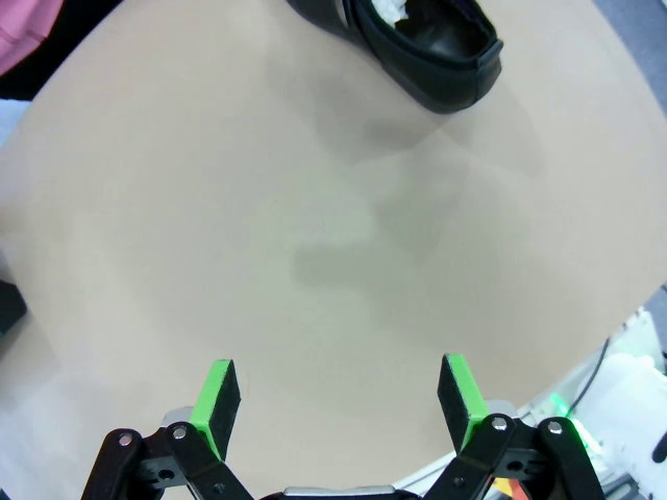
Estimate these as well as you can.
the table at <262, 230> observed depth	32 cm
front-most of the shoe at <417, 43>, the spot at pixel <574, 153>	The shoe at <417, 43>
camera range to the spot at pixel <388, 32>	22 cm
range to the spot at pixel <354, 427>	34 cm
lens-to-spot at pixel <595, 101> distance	28 cm
